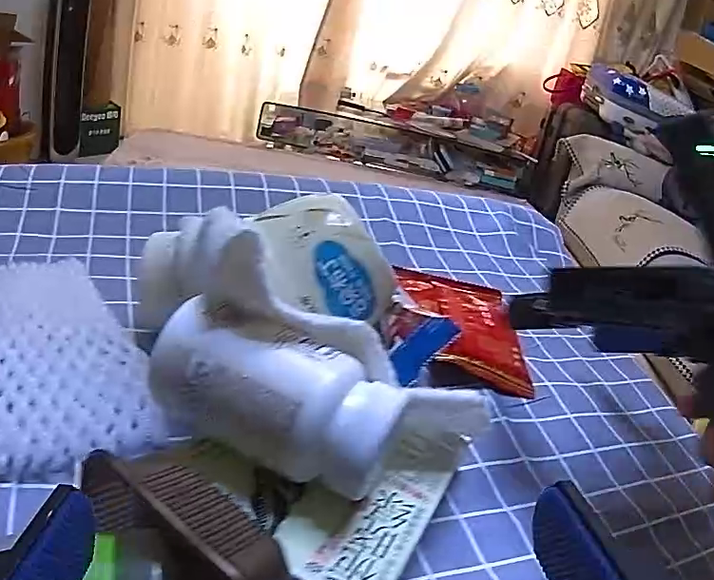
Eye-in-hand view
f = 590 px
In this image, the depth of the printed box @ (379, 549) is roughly 18.1 cm.
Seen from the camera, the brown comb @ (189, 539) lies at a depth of 12.8 cm.
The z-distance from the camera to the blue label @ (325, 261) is 26.0 cm.
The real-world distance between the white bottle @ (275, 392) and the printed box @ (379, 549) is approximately 6.4 cm.
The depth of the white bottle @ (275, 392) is 17.7 cm.
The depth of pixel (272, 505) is 18.6 cm.
